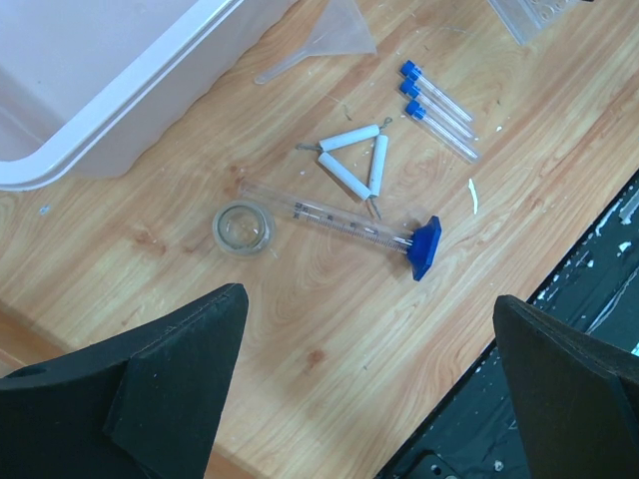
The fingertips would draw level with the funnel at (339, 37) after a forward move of 0.296 m.
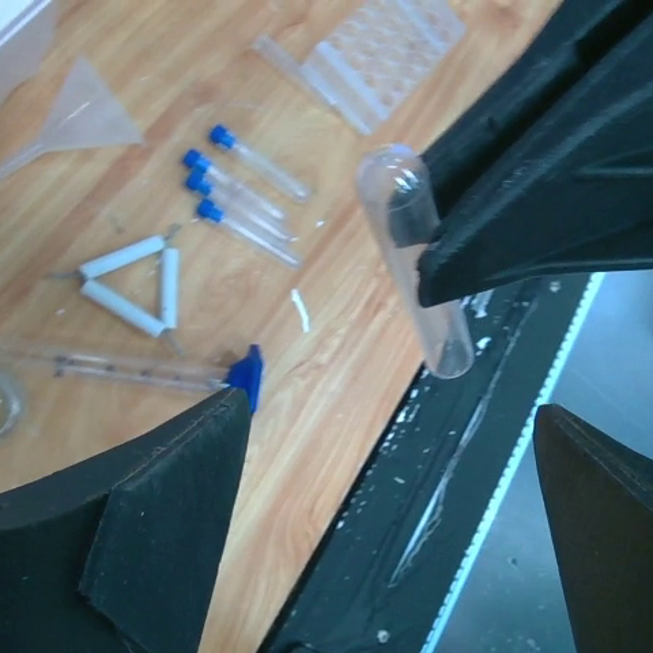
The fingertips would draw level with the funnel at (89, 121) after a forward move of 0.265 m.
